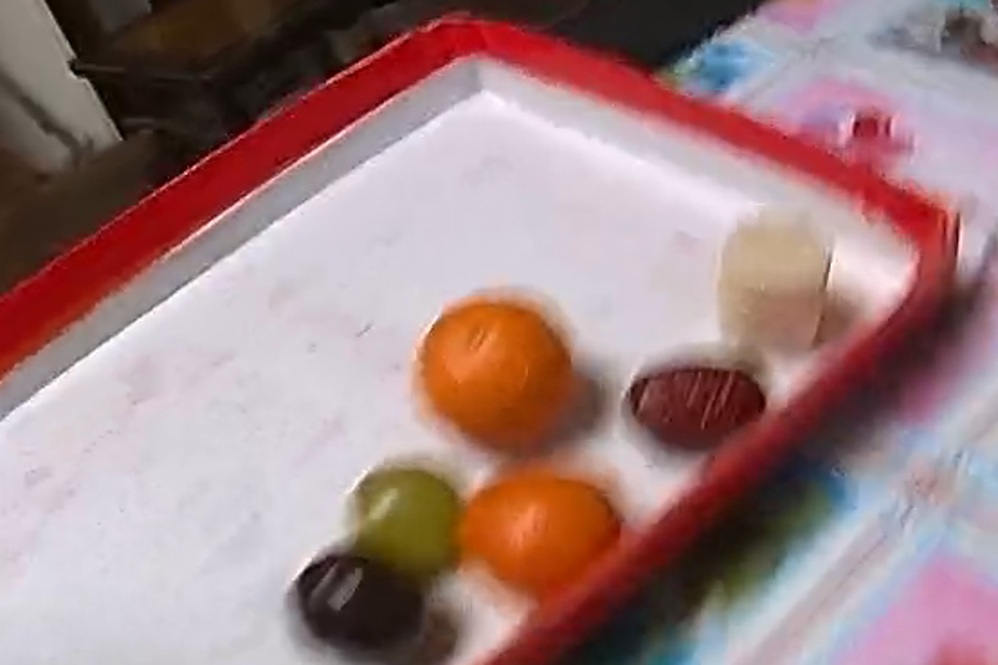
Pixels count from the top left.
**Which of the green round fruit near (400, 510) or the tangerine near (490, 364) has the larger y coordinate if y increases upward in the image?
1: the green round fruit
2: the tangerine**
2

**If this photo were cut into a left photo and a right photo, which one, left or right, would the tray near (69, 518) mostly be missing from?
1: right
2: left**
1

